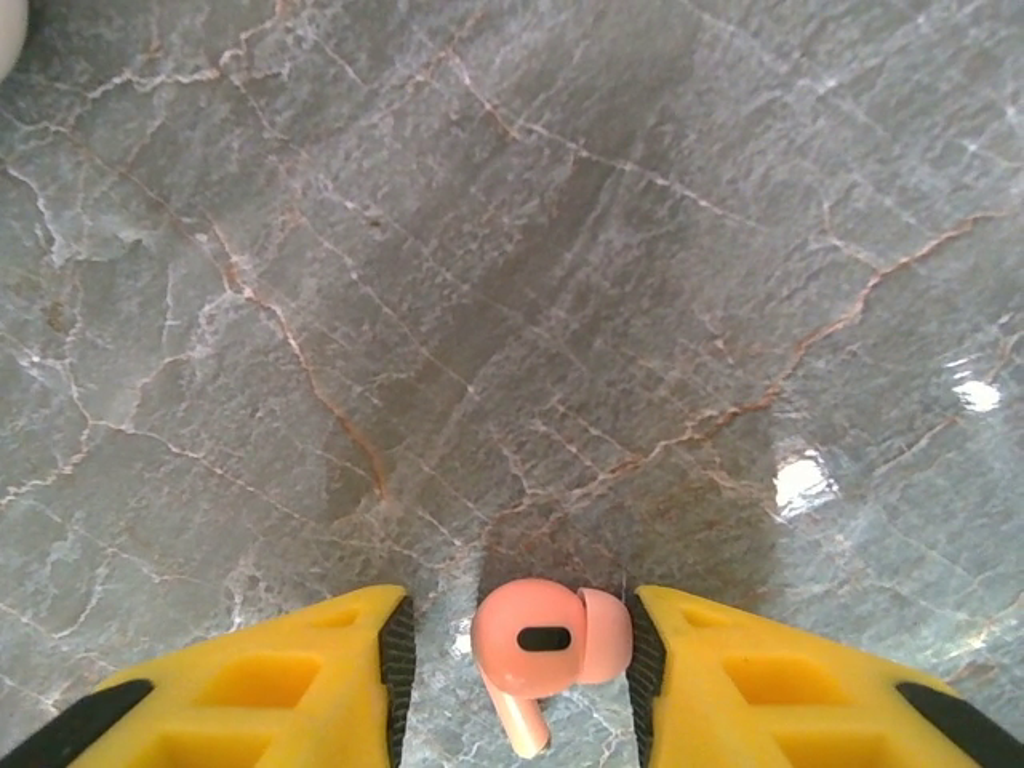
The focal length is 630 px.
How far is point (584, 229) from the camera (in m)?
0.076
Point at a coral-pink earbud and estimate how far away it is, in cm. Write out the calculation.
Pixel: (540, 642)
Edge pixels: (489, 596), (575, 683)
Span in the image = sqrt((575 - 489)**2 + (683 - 596)**2) = 122 px
True span ~ 1.6 cm
Depth = focal length * true span / span in the image = 630 * 1.6 / 122 = 8.3 cm
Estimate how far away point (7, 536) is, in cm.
9.7
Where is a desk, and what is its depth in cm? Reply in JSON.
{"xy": [482, 240], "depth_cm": 7.7}
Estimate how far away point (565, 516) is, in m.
0.088
